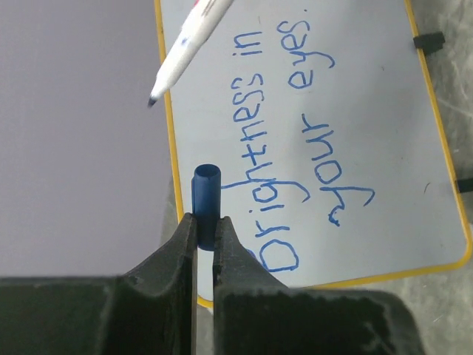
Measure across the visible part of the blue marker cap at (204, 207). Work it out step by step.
Actual size ≈ 1.2 cm
Edges: (192, 207), (220, 207)
Apparent size = 220 − 192 = 28 px
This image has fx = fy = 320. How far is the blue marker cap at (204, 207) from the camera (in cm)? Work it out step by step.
Depth = focal length × actual size ÷ apparent size = 320 × 1.2 ÷ 28 = 13.7 cm
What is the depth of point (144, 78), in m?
0.659
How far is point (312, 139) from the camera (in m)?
0.317
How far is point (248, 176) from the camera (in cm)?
30.8
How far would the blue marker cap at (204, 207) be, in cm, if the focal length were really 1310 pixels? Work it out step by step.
Depth = focal length × actual size ÷ apparent size = 1310 × 1.2 ÷ 28 = 56.1 cm
